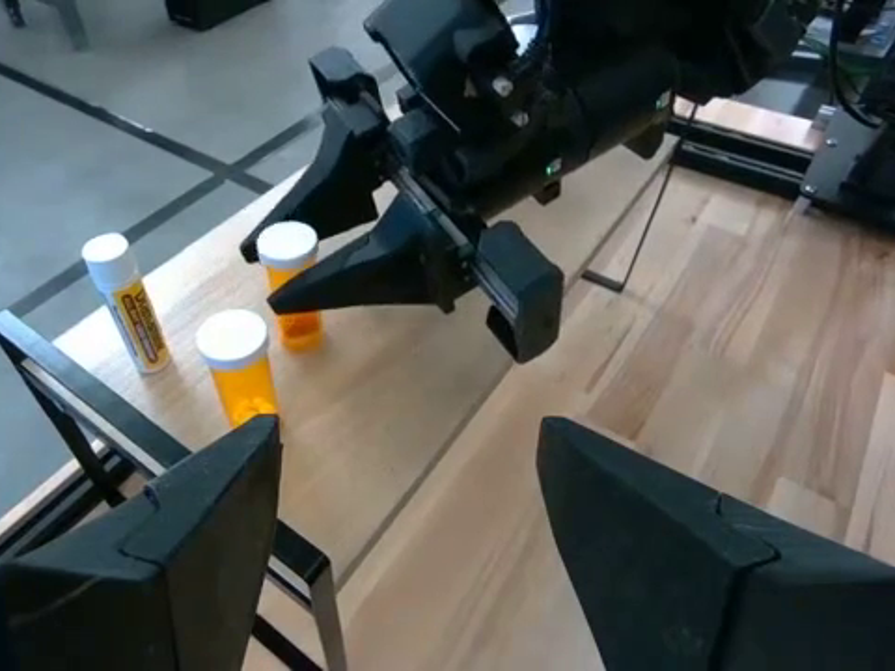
Prompt: Is 220 mm more than the distance from the fingertips to the yellowish bottle located at <234, 334>?
Response: Yes

